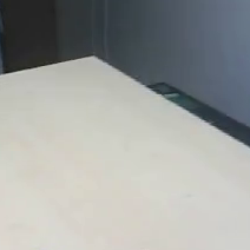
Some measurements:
[INFO] farther from lens, the spot at pixel <82, 163> or the spot at pixel <243, 79>: the spot at pixel <243, 79>
[INFO] farther from lens, the spot at pixel <86, 230> or the spot at pixel <114, 118>: the spot at pixel <114, 118>
[INFO] farther from lens, the spot at pixel <145, 210> or the spot at pixel <12, 8>: the spot at pixel <12, 8>
[INFO] the spot at pixel <198, 200> camera distance: 537 millimeters
[INFO] true distance the spot at pixel <82, 163> to the spot at pixel <243, 79>: 601 millimeters
[INFO] est. distance the spot at pixel <12, 8> to the spot at pixel <145, 210>: 1272 millimeters
[INFO] the spot at pixel <114, 118> to the spot at pixel <198, 200> straight line: 180 millimeters
